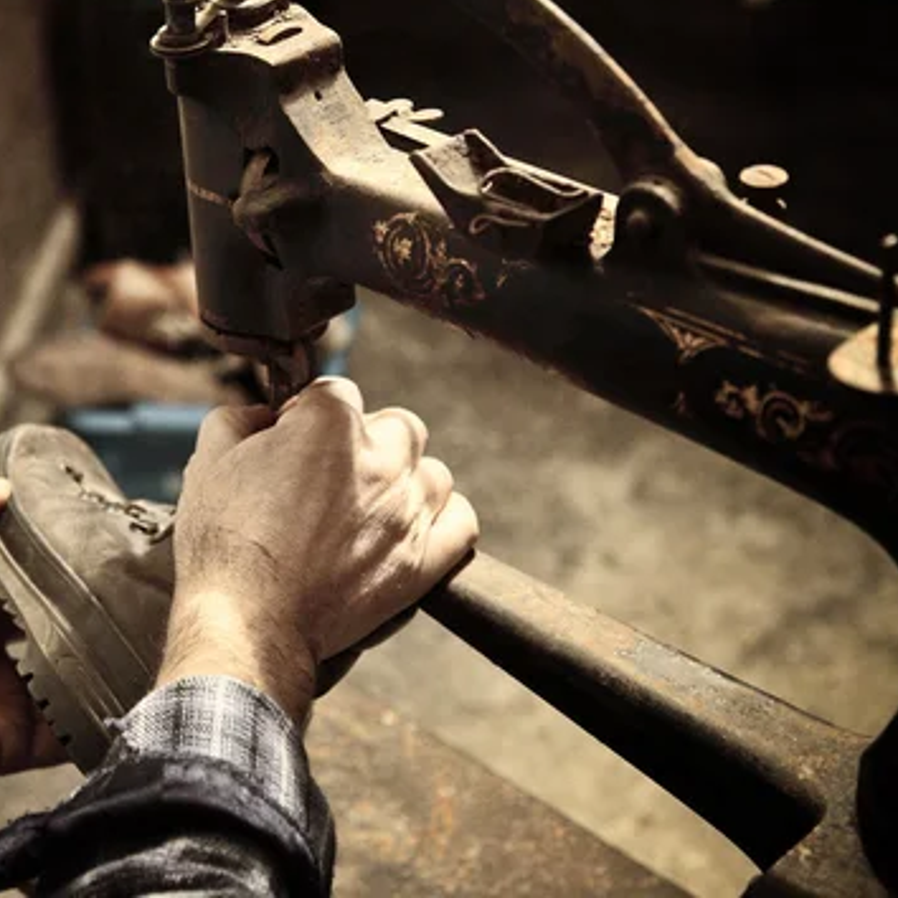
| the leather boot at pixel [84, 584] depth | 1.39 meters. |
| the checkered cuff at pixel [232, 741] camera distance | 1.19 meters. |
